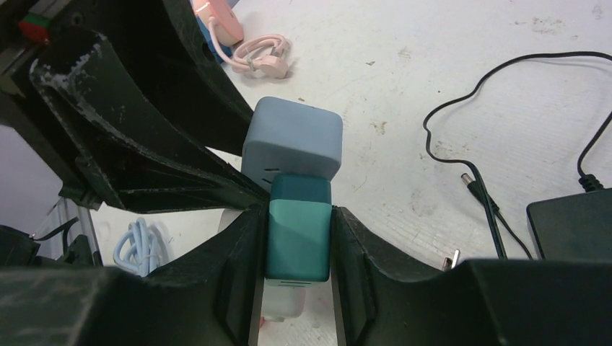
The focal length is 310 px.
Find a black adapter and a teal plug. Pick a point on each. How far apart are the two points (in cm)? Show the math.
Black adapter: at (570, 219), depth: about 16.5 cm
Teal plug: at (300, 202), depth: about 13.1 cm
Offset in the image plane: about 14.5 cm
Depth offset = 16.5 - 13.1 = 3.4 cm
Straight-line distance = sqrt(offset in the image plane^2 + depth offset^2) = sqrt(14.5^2 + 3.4^2) = 14.9 cm
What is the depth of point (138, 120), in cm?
11.0
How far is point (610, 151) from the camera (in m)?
0.197
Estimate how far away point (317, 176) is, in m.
0.139
